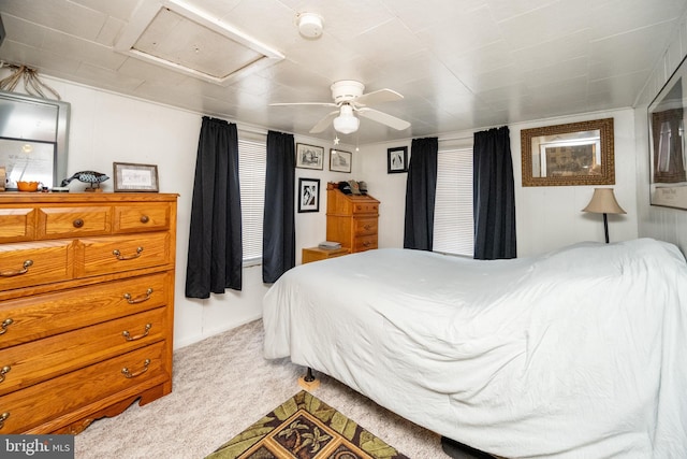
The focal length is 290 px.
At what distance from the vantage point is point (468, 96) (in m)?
2.44

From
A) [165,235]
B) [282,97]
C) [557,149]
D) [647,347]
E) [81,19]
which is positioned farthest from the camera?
[557,149]

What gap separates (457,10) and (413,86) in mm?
881

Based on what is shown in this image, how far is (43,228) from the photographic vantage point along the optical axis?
1580 mm

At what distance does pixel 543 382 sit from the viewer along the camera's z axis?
1.26m

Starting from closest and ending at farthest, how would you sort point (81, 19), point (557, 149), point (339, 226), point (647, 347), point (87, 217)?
point (647, 347)
point (81, 19)
point (87, 217)
point (557, 149)
point (339, 226)

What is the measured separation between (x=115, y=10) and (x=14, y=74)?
1.28 metres

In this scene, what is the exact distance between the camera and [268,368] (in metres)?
2.47

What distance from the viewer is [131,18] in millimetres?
1438

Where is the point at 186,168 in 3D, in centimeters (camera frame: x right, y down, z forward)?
(-161, -63, 293)

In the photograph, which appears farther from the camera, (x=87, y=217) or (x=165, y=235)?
(x=165, y=235)

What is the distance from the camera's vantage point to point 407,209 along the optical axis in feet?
13.2

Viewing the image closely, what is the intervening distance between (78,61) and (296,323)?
2.29 metres

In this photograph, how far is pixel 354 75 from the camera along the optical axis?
2.01m

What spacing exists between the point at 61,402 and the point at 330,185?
3.39 m

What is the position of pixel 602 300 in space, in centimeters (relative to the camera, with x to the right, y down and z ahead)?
(113, 31, 125)

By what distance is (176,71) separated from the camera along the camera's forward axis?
6.51 ft

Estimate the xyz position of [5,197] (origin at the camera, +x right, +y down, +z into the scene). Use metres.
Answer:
(-1.72, -0.16, 1.46)

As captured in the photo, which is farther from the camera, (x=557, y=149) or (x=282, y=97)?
(x=557, y=149)

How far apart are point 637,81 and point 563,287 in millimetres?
1924

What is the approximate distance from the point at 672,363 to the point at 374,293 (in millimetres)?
1285

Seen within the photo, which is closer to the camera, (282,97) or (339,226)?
(282,97)

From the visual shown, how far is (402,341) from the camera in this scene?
5.26 feet
